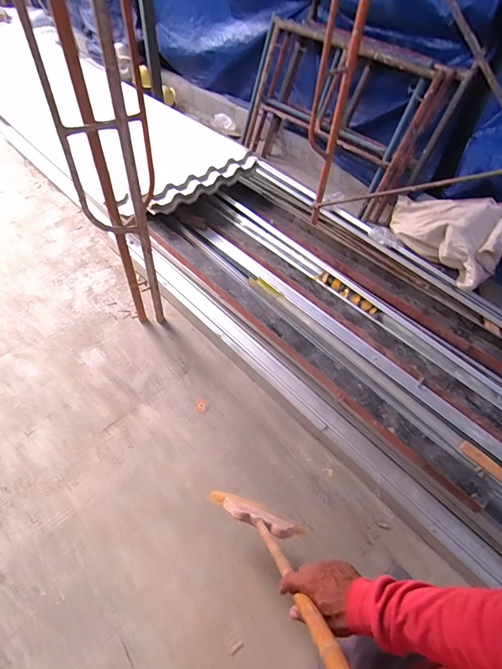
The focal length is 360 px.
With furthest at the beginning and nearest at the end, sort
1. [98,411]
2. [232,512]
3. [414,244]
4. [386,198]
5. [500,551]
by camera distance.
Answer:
[386,198]
[414,244]
[98,411]
[500,551]
[232,512]

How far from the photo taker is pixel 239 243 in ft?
6.474

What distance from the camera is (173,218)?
78.53 inches

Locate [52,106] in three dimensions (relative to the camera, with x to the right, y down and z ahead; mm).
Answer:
(-533, -613, 954)

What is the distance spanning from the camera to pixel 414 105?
6.688 ft

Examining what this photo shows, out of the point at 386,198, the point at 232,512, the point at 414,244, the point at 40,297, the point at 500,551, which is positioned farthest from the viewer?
the point at 386,198

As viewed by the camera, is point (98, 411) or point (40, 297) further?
point (40, 297)

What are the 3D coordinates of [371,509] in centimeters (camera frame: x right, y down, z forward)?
(44.6, 64.6, 130.9)

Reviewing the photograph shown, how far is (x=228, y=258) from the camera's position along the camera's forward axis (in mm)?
1922

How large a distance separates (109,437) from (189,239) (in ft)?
3.648

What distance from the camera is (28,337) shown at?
166.9 cm

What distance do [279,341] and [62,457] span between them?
3.141 ft

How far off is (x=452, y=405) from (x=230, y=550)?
3.229 ft

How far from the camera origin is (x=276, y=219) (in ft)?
6.791

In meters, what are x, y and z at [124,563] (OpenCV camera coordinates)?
(-0.411, 0.745, 1.153)

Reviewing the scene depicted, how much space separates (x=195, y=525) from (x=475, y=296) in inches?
66.74

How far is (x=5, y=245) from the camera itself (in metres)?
2.036

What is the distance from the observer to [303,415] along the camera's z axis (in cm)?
148.0

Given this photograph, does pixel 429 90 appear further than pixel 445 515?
Yes

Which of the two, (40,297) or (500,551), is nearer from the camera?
(500,551)

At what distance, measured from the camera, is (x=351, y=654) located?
57.8 cm

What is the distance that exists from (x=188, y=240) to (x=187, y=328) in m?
0.542

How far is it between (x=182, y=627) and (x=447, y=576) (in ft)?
2.851
